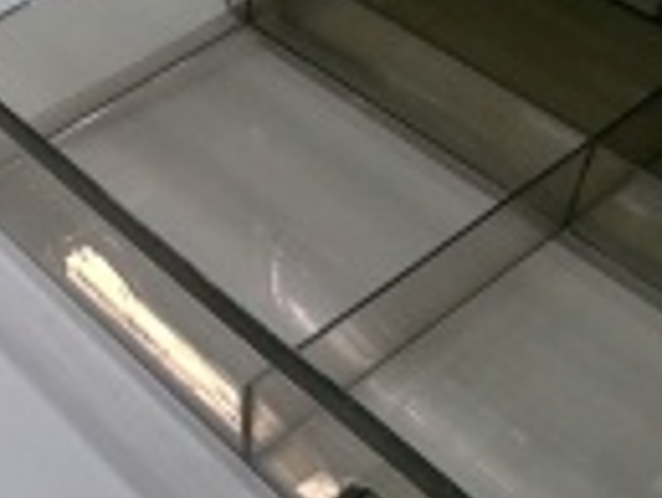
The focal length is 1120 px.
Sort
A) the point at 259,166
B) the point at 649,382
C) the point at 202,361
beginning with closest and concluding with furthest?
the point at 202,361 < the point at 649,382 < the point at 259,166

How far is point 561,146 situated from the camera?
0.650 ft

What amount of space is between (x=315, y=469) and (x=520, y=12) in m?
0.114

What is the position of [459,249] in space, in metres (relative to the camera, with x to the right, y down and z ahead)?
(0.017, 0.000, 0.163)

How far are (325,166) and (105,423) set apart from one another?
6.2 cm

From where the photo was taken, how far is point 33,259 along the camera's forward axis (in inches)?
6.84

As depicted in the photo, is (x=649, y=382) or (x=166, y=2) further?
(x=166, y=2)

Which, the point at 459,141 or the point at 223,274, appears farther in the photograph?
the point at 459,141

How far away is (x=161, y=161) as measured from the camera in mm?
191

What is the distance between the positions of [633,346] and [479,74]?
61mm

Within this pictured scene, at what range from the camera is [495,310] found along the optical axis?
0.174 meters

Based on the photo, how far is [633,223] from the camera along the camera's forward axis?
18.6 cm

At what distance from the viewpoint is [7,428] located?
0.152 metres

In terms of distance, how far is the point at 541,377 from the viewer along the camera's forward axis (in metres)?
0.166

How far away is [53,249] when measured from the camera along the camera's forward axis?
0.165m

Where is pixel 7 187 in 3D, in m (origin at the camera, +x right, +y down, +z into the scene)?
(-0.049, -0.010, 0.167)

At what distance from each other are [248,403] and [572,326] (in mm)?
55

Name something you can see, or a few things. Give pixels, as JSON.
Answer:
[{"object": "smoky clear drawer box", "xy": [587, 228]}]
